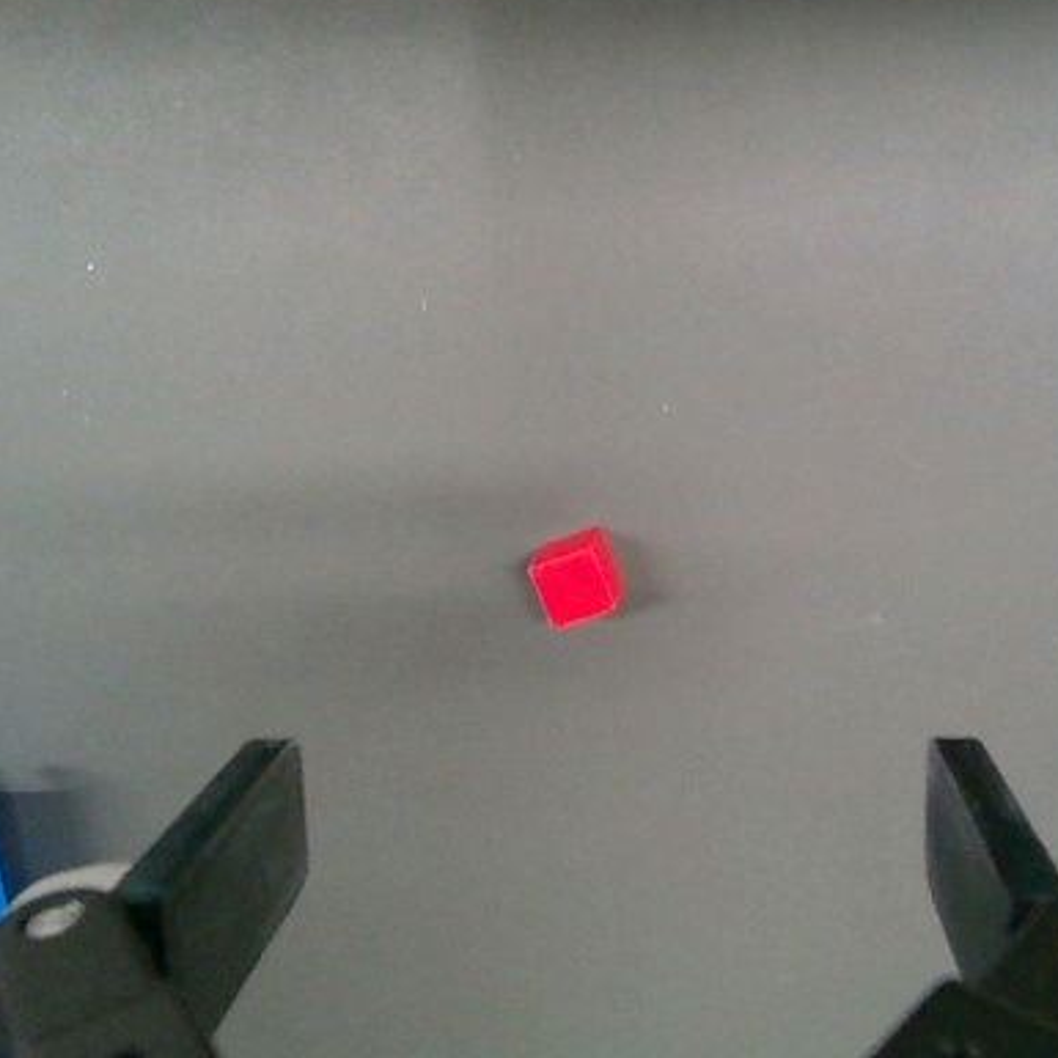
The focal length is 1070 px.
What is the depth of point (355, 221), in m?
0.553
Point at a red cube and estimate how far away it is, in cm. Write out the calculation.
Position in the image: (575, 578)
Edges: (561, 536), (592, 618)
Size in pixels = sqrt((592 - 561)^2 + (618 - 536)^2) = 88 px
Actual size ≈ 4.6 cm
Distance = focal length * actual size / size in pixels = 1070 * 4.6 / 88 = 55.9 cm
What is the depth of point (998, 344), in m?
0.557
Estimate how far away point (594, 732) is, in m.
0.594
